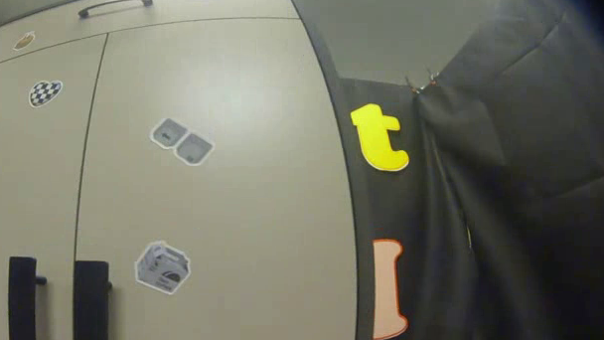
Prompt: Order the small drawer handle at (116, 6) and the tall grey double-door shoe cabinet at (177, 260) by distance to the camera: which is closest?
Response: The tall grey double-door shoe cabinet

Prompt: What's the distance to the surface at (331, 74) from the camera position in centimetres? Roughly is fine. Write numbers in words.
Response: Thirty-two centimetres

Prompt: Find the distance between the surface at (159, 313) and the camera. (in centimetres) Roughly is fine. Write numbers in words.
Response: Twenty centimetres

Prompt: What's the camera depth reading for the surface at (169, 141) in centimetres? Roughly is fine. Write numbers in words.
Response: Twenty-six centimetres

